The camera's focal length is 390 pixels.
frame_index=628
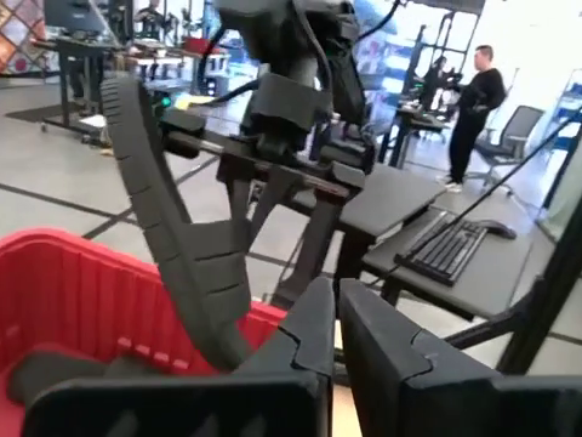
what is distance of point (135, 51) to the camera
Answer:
roughly 4.40 m
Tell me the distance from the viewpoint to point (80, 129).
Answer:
roughly 4.07 m
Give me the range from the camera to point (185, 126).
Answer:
roughly 0.33 m
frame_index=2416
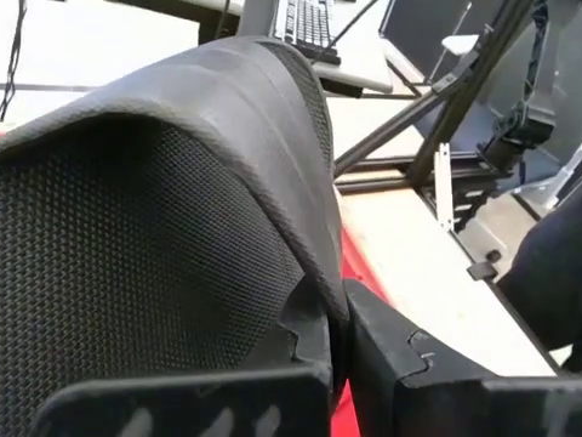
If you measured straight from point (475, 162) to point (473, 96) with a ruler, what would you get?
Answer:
roughly 0.27 m
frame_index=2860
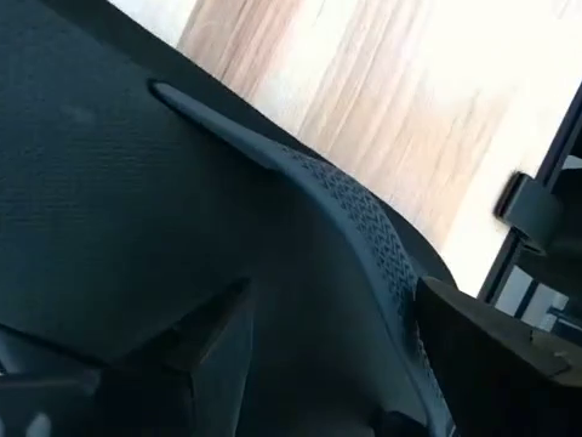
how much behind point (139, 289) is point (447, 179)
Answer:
roughly 0.06 m
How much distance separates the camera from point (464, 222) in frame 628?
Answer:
roughly 1.27 m
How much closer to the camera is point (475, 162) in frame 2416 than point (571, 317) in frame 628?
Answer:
1.89 m
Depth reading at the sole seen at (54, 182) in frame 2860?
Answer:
roughly 0.10 m
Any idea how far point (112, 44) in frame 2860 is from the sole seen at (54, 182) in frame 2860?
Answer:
roughly 0.04 m
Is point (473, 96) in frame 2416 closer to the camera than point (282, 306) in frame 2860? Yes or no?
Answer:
no
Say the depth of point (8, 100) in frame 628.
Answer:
roughly 4.80 m
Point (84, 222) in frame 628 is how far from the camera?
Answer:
roughly 2.66 m
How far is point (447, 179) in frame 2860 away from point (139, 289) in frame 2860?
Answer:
roughly 0.14 m
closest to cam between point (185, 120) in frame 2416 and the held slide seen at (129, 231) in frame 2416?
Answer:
point (185, 120) in frame 2416
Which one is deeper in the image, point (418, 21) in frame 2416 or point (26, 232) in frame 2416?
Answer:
point (418, 21) in frame 2416
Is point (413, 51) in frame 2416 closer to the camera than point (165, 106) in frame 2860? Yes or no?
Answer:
no
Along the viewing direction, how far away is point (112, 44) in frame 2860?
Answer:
roughly 0.10 m
